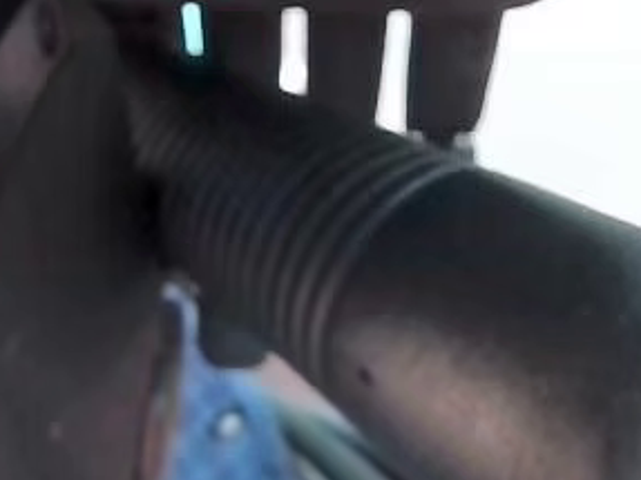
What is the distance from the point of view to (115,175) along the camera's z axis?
7.9 centimetres

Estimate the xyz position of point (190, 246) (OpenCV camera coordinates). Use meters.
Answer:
(-0.017, 0.001, 0.085)

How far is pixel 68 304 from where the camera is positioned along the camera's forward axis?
0.074m

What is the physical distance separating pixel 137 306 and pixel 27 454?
0.072ft

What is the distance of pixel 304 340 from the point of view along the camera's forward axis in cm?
7.5

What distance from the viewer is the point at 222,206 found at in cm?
8.2

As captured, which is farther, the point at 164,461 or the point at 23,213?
the point at 164,461

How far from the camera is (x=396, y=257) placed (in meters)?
0.072

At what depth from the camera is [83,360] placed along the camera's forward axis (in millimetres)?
77

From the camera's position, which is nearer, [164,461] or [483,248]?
[483,248]

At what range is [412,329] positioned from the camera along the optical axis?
69mm

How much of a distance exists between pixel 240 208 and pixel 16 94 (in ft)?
0.094

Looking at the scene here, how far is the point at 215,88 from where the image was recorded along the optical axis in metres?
0.093

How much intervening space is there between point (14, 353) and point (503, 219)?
54mm

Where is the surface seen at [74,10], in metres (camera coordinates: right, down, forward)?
(-0.026, -0.024, 0.069)

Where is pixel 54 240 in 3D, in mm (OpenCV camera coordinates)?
(-29, 0, 70)

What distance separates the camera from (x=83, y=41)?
7.1 centimetres

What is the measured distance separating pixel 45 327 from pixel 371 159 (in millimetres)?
42

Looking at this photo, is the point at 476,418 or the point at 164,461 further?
the point at 164,461
